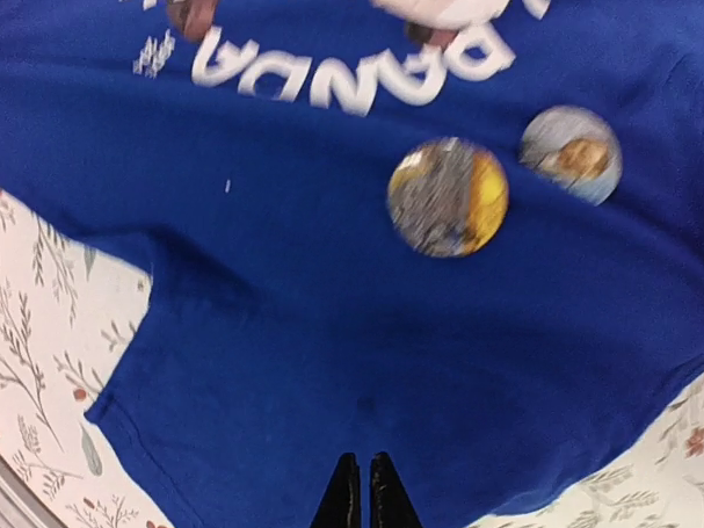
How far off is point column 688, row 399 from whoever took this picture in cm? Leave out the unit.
13.8
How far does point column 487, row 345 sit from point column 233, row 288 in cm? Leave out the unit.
10.0
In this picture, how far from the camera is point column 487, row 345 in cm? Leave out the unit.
14.1
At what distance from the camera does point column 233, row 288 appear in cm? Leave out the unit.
15.1
